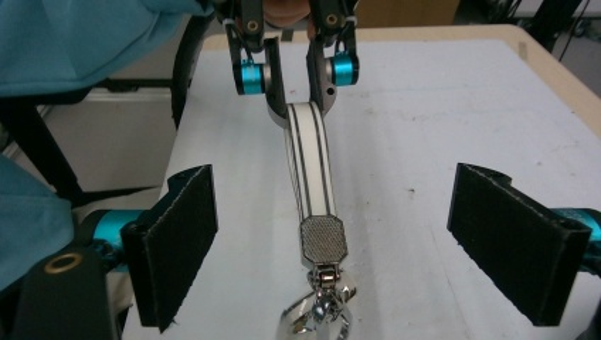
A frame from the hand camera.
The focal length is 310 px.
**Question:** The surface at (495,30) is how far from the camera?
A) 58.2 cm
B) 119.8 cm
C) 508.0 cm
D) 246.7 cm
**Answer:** A

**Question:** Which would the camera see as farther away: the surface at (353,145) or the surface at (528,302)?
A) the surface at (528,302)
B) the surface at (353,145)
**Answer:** B

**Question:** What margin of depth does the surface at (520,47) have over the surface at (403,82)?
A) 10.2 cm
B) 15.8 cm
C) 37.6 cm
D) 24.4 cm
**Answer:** A

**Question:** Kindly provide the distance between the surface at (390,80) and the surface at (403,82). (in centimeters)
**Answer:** 1.8 cm

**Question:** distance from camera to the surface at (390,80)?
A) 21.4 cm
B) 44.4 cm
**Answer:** B

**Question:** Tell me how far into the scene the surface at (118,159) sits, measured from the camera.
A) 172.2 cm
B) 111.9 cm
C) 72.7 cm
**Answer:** B

